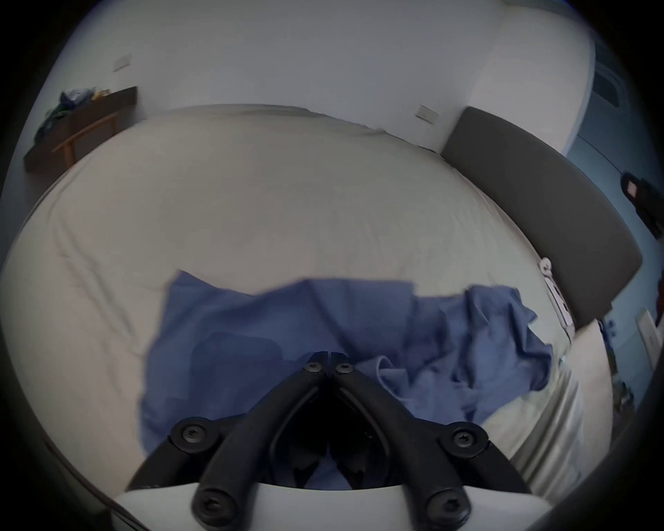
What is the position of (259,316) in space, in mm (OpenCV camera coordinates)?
(-57, 39, 144)

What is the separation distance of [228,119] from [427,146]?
54.06 inches

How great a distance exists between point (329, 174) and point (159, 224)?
0.305m

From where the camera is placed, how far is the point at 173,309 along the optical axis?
0.411 ft

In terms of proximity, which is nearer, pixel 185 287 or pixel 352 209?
pixel 185 287

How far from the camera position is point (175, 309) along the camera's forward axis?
0.126 m

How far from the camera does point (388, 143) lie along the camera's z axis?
80.8 cm

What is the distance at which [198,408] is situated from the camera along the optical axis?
90 millimetres

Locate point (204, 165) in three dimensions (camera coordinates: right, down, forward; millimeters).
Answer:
(-235, -187, 283)

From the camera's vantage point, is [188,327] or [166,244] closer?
[188,327]

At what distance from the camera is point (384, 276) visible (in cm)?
22.0

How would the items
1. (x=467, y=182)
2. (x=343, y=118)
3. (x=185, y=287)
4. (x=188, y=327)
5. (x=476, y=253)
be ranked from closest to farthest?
1. (x=188, y=327)
2. (x=185, y=287)
3. (x=476, y=253)
4. (x=467, y=182)
5. (x=343, y=118)

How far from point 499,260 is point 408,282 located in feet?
1.174

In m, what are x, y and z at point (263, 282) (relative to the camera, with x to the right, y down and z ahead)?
(-0.063, 0.014, 0.172)

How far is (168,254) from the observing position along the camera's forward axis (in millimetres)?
158

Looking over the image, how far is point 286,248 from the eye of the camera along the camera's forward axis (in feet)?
0.678

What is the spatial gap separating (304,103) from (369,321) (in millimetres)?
1294

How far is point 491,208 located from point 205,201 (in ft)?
3.479

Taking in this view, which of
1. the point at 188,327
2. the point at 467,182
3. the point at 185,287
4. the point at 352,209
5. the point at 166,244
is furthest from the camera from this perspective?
the point at 467,182

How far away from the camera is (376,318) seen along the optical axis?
172 millimetres

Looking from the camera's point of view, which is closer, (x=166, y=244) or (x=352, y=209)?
(x=166, y=244)

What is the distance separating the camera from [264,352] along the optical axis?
13.0 cm

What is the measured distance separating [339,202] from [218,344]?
25.5 cm
